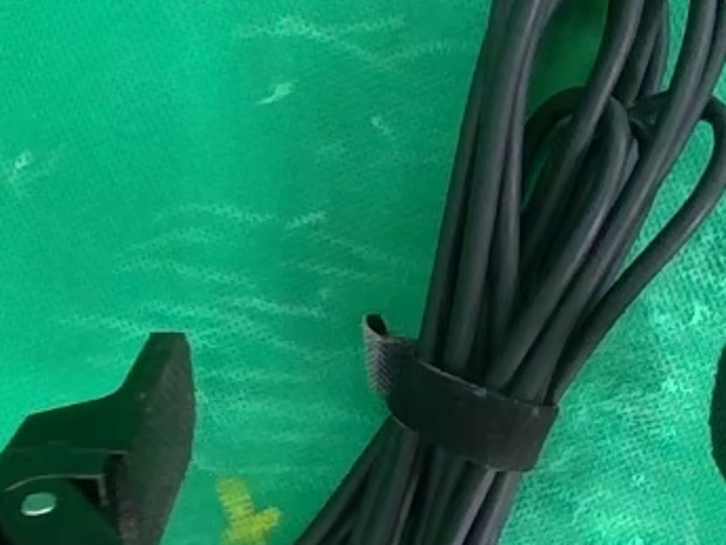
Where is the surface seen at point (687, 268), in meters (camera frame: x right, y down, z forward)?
(0.059, -0.001, 0.164)

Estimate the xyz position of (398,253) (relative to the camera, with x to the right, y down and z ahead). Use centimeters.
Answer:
(0.7, -0.3, 16.5)

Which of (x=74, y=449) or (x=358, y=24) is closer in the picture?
(x=74, y=449)

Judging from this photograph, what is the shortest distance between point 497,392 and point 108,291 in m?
0.074

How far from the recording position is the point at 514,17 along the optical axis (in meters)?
0.137

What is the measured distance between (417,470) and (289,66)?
7.2cm

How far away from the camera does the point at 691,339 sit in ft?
0.547

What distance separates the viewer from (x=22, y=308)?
0.170 metres

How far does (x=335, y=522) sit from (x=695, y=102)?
3.69 inches

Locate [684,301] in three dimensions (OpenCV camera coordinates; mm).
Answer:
(59, 6, 165)

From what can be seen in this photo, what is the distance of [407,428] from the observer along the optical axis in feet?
0.501

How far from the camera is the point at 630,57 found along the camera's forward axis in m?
0.144

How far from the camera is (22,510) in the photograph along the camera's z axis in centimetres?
10.8

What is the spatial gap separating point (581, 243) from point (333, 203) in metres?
0.046

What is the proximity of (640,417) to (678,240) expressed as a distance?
0.124 feet

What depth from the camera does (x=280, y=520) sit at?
177 millimetres

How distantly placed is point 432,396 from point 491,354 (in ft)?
0.039

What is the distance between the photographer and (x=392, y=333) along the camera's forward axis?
0.168 metres

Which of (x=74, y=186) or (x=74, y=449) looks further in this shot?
(x=74, y=186)

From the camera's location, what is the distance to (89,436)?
0.412 ft
